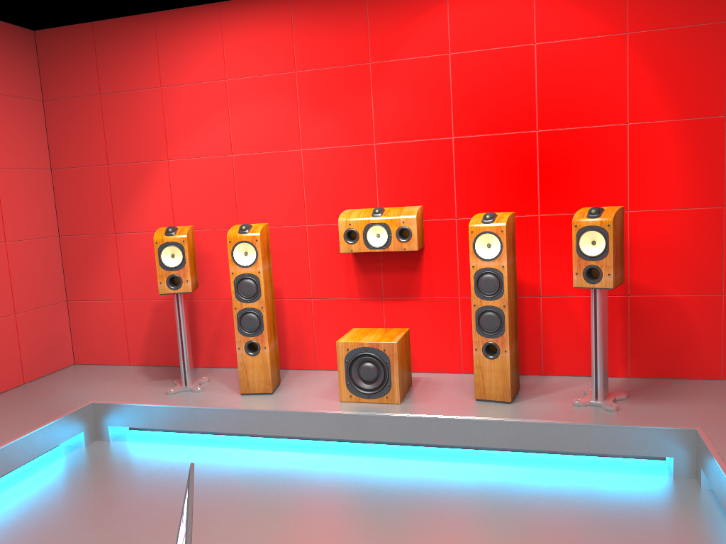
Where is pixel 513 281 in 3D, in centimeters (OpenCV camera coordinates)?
(84, 5, 349)

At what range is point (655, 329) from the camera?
12.2 ft

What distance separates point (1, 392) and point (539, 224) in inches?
145

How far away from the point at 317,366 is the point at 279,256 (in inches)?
31.4

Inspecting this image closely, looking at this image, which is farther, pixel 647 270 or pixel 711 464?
pixel 647 270

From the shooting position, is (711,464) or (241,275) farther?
(241,275)

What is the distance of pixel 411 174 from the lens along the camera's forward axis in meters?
3.97

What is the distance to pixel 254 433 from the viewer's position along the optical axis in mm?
3632

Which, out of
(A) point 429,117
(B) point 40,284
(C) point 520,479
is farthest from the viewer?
(B) point 40,284

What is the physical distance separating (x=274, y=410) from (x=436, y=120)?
2.00 m

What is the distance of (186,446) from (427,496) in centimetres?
158

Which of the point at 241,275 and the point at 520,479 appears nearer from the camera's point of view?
the point at 520,479

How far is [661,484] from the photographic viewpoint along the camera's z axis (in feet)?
9.77

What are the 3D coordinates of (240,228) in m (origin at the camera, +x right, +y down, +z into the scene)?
(-0.73, -0.26, 3.75)

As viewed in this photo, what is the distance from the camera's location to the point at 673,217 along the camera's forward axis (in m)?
3.60

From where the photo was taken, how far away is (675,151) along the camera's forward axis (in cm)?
355

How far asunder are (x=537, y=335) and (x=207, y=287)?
2284 millimetres

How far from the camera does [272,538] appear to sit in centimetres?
270

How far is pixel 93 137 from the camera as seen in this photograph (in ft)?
14.9

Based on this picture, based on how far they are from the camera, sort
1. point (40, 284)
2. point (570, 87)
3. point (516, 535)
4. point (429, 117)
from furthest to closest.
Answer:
1. point (40, 284)
2. point (429, 117)
3. point (570, 87)
4. point (516, 535)

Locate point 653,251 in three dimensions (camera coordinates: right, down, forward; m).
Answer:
(1.68, -0.12, 3.65)

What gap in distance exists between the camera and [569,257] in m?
3.78

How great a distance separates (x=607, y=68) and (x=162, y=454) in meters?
3.40
